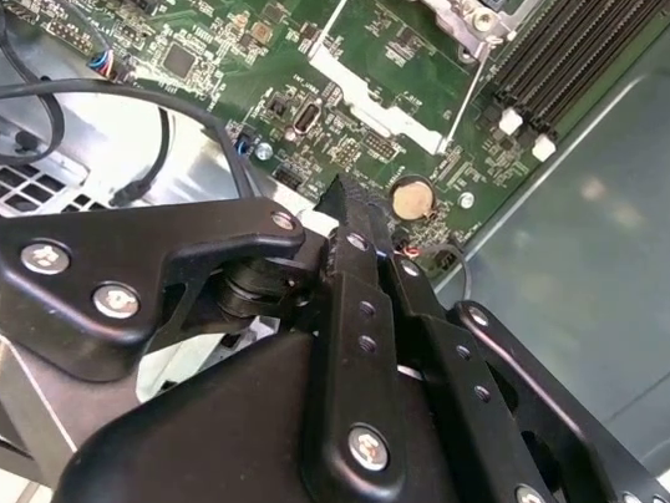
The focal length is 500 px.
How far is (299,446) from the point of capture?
0.218 feet

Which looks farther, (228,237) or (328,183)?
(328,183)

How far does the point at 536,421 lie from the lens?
10.3 cm

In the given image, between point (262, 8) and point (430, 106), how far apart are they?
0.08 metres

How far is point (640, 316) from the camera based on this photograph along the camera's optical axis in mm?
155

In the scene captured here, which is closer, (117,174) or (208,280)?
(208,280)

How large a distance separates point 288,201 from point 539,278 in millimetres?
125

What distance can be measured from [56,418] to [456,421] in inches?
2.27

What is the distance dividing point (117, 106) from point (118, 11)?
4.5cm

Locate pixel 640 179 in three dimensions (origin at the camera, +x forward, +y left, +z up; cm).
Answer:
(18.4, -11.3, 2.6)

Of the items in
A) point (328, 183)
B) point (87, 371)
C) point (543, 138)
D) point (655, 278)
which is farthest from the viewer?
point (328, 183)

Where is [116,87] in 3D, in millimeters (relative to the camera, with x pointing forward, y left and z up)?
(202, 92, 69)

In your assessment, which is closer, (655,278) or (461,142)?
(655,278)

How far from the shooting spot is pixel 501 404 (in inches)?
3.43

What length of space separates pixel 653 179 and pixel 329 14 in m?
0.14

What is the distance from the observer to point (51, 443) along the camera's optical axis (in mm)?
62

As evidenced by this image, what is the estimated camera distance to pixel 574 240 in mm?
197

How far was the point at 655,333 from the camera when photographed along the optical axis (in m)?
0.15

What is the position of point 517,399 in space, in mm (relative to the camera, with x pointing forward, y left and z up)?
(106, -39, -31)

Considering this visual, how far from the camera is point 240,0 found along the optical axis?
198 mm

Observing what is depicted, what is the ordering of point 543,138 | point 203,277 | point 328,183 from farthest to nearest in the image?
point 328,183 > point 543,138 > point 203,277

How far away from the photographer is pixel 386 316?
0.311ft

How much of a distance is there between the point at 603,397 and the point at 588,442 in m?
0.07
